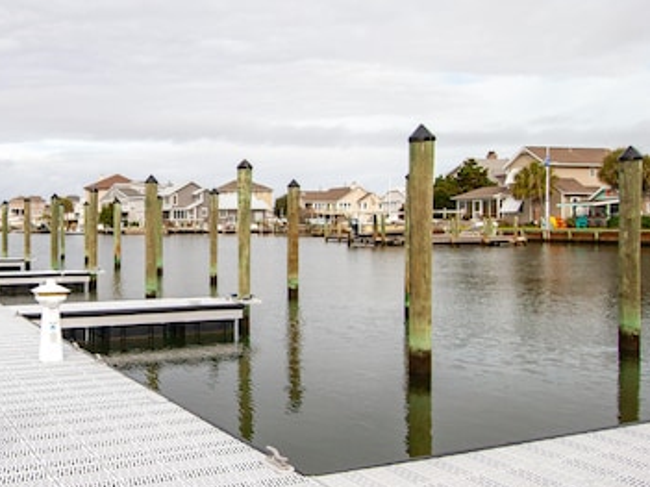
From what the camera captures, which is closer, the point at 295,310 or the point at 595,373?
the point at 595,373

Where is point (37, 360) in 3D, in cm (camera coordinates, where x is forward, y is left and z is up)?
(1010, 372, -151)

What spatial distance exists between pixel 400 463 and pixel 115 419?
279 centimetres

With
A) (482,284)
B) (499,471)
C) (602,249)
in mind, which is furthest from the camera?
(602,249)

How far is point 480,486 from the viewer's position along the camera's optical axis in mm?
5616

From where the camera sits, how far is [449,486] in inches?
220

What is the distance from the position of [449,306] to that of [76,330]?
36.7 ft

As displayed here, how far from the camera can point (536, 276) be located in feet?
110

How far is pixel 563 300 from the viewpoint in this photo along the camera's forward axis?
2466 centimetres

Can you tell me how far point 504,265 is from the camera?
4055 centimetres

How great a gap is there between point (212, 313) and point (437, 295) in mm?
11010

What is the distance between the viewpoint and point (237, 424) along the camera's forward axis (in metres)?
10.6

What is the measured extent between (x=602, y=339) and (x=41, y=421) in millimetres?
13238

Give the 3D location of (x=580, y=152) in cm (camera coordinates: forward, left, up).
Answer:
(8175, -2531, 895)

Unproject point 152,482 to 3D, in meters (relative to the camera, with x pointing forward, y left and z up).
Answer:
(5.54, 1.22, -1.69)

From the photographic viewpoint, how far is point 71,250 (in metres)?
73.1

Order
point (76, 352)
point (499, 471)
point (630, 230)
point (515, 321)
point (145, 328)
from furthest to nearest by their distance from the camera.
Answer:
point (515, 321), point (145, 328), point (630, 230), point (76, 352), point (499, 471)

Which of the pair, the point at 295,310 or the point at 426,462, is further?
the point at 295,310

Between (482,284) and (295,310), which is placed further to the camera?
(482,284)

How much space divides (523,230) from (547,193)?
4.21 metres

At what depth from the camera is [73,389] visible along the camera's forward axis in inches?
333

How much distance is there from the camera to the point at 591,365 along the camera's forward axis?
14539mm

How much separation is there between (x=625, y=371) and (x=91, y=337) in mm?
10285
